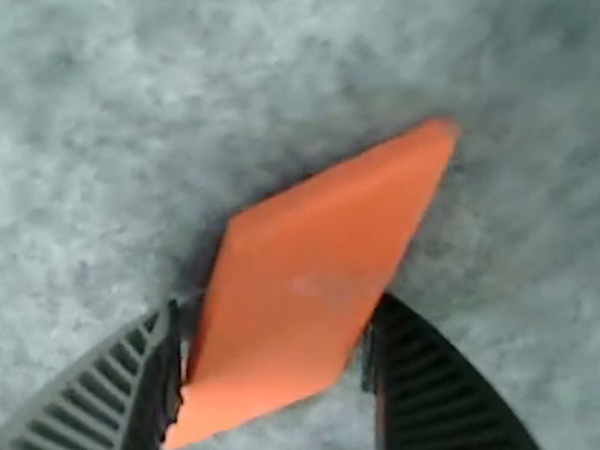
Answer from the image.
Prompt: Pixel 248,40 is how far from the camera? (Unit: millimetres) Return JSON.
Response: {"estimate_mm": 103}

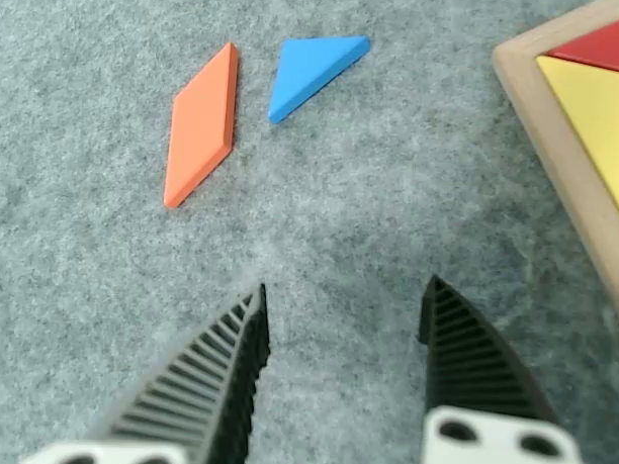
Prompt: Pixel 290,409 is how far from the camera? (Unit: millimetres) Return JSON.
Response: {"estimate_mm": 169}

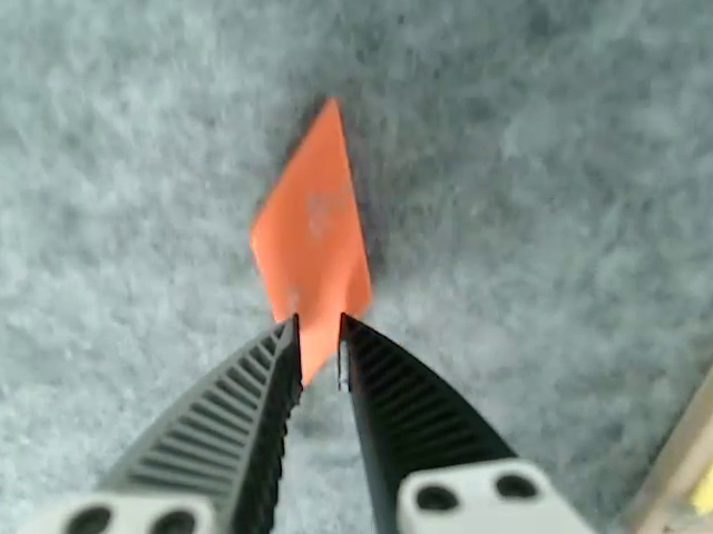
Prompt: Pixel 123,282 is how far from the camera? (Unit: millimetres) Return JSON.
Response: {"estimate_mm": 142}

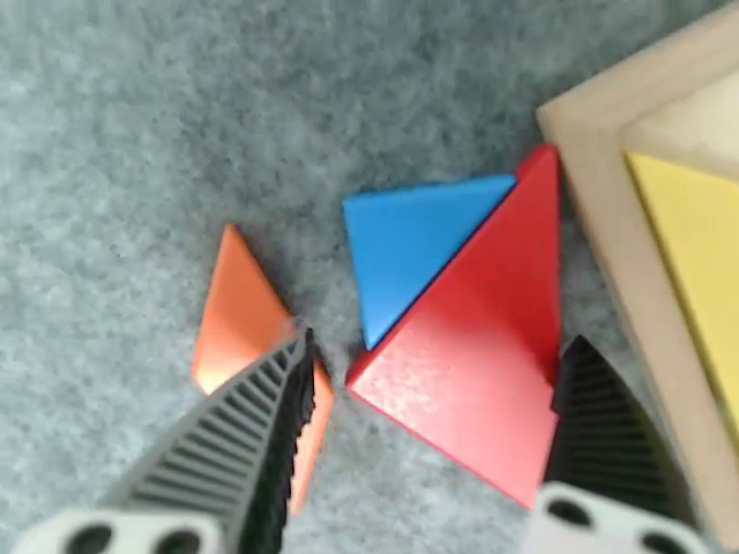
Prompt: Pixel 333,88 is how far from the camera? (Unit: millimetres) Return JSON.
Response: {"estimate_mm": 125}

